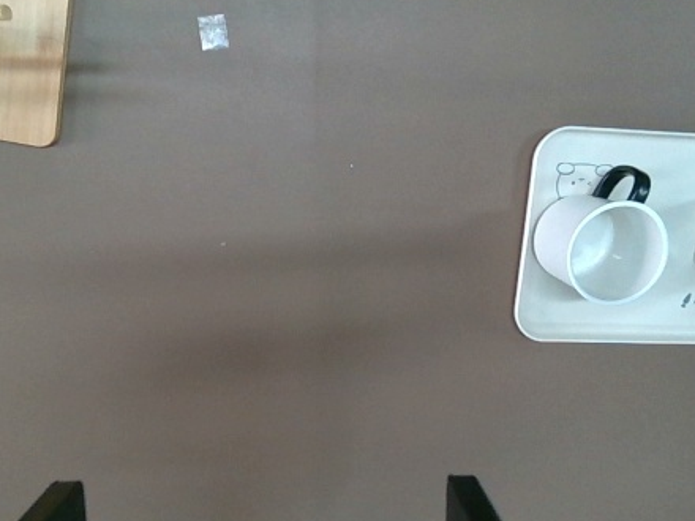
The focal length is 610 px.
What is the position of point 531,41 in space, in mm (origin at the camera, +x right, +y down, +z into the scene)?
(173, -206, 587)

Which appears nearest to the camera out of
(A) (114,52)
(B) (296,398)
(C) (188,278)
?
(A) (114,52)

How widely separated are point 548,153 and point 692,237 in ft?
0.61

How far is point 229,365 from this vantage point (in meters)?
0.61

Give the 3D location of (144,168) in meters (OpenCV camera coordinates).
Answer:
(-0.189, -0.086, 0.559)

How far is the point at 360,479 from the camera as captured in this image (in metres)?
0.66

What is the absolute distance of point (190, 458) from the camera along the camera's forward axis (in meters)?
0.63

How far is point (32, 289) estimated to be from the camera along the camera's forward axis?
56.7 centimetres

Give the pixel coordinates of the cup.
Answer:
(616, 247)

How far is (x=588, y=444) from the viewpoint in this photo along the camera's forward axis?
693 mm

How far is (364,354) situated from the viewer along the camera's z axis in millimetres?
631

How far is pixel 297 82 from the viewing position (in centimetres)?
56.3

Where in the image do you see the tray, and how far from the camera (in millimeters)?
(556, 327), 653 millimeters

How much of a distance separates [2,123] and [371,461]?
494 millimetres

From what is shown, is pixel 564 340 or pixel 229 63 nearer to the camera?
pixel 229 63

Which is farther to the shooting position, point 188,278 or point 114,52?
point 188,278

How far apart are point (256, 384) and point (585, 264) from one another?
35.9cm

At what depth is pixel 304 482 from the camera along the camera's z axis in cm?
65.2

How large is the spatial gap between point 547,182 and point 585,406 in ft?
0.83
